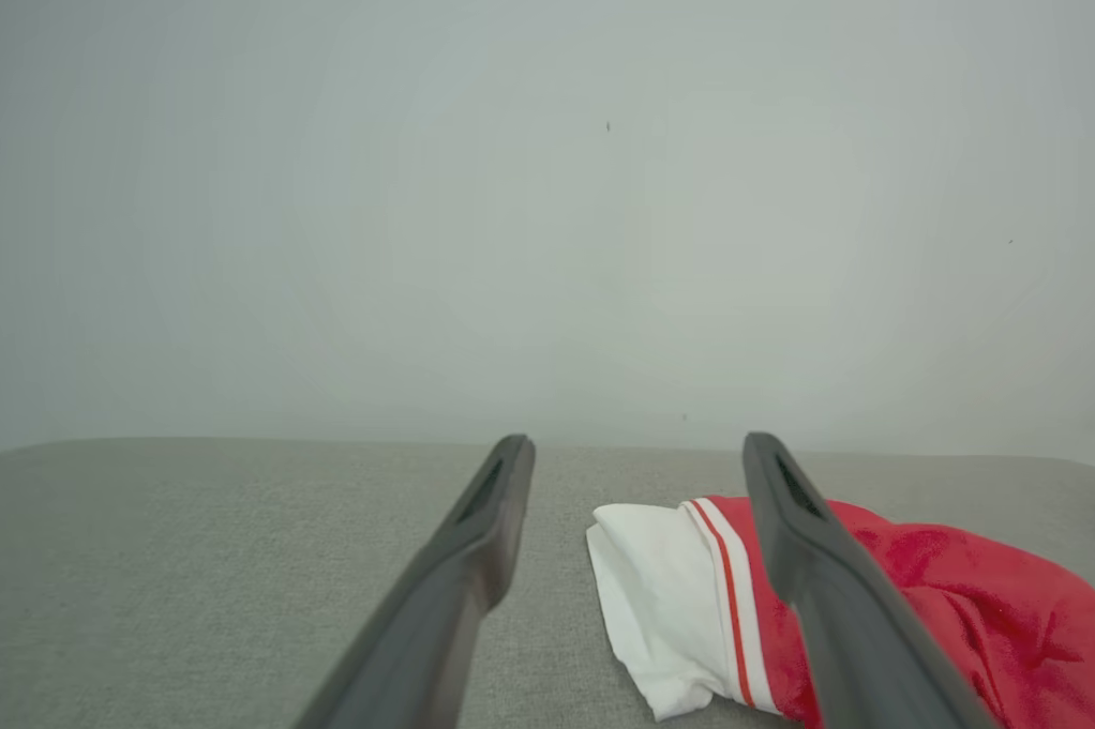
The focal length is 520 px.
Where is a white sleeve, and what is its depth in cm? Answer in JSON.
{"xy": [650, 552], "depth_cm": 27.3}
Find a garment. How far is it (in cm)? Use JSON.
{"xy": [703, 629], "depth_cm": 23.4}
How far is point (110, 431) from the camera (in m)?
0.576
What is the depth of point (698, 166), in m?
0.573
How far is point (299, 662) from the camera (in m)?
0.217
